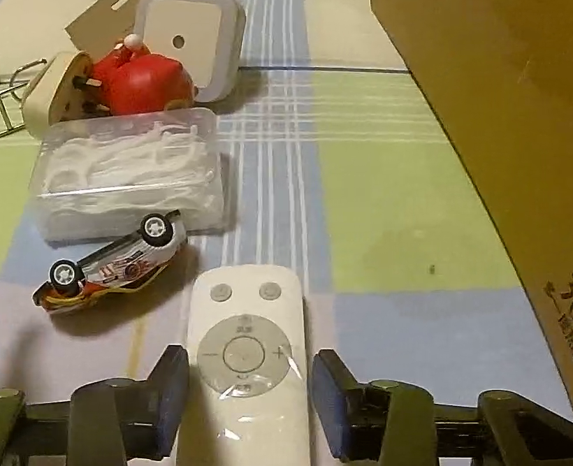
How much farther from the camera is the point at column 15, row 160 than the point at column 405, row 395? Tell me briefly.
Answer:
Approximately 0.167 m.
How much farther from the camera is the point at column 434, row 33 than the point at column 513, row 29? Tell me briefly.
Answer:
Approximately 0.082 m.
Estimate depth: the point at column 187, row 270. Tell me briefly.
Answer:
The camera is 0.212 m from the point at column 187, row 270.
Report the depth value at the point at column 157, row 240. Tell me briefly.
Answer:
0.188 m.
